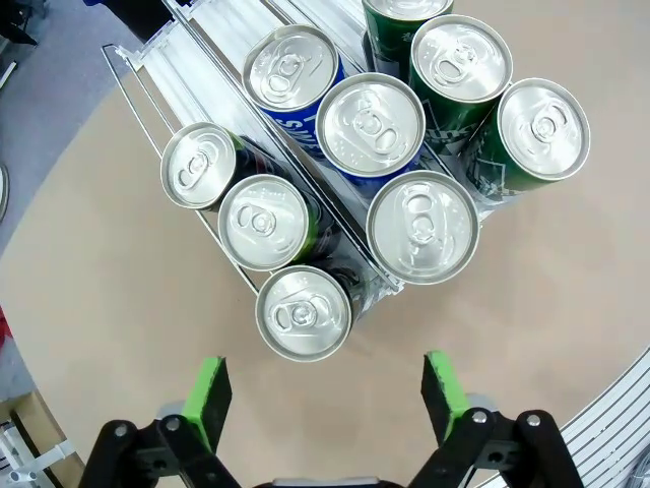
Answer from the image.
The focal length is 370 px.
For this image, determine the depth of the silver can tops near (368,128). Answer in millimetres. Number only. 163
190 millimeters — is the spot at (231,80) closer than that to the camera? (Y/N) N
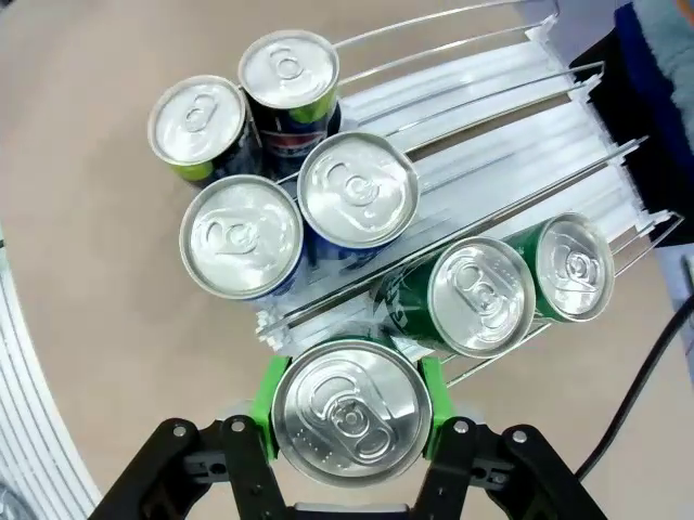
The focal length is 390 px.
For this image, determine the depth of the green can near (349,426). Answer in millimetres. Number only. 111
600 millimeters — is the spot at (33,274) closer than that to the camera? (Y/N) Y
